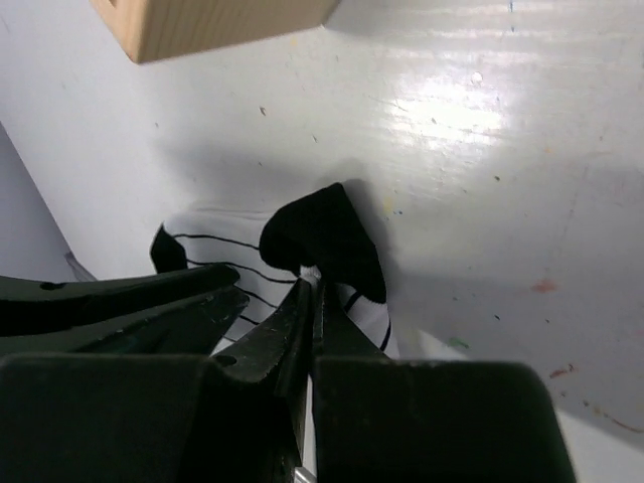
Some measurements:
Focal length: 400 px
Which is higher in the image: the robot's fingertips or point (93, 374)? The robot's fingertips.
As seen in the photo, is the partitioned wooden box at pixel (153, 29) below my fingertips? No.
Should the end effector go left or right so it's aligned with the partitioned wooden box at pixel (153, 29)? Left.
